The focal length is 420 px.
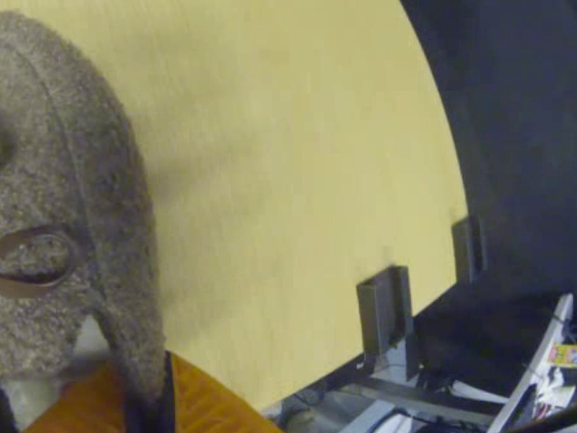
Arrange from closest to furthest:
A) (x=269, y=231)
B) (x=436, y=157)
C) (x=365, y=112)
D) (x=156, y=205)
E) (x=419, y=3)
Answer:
(x=156, y=205) < (x=269, y=231) < (x=365, y=112) < (x=436, y=157) < (x=419, y=3)

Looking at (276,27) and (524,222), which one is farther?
(524,222)

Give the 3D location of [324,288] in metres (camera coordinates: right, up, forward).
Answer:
(0.031, -0.064, 0.332)

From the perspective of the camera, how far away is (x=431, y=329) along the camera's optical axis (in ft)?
5.307

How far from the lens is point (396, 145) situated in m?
0.403

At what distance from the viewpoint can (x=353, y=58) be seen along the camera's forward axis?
0.378 meters

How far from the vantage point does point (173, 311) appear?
0.821ft

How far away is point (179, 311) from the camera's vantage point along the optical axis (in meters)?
0.253

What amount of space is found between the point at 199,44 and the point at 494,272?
1.103 metres

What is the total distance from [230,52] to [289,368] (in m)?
0.276

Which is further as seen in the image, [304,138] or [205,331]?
[304,138]

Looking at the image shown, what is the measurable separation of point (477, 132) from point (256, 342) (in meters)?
0.871

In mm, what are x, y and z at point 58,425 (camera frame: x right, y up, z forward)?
(-52, -62, 83)

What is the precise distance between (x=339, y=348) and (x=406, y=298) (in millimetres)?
81

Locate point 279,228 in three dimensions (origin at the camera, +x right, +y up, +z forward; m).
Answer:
(-0.006, -0.010, 0.305)

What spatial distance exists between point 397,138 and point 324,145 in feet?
0.345

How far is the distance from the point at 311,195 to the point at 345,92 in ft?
0.385

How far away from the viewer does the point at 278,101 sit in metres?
0.314

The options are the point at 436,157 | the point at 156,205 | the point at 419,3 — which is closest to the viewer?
the point at 156,205

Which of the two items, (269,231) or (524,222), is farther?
(524,222)

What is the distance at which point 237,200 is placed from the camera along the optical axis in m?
0.284

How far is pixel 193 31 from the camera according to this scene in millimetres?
275

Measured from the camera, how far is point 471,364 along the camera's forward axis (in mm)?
1532
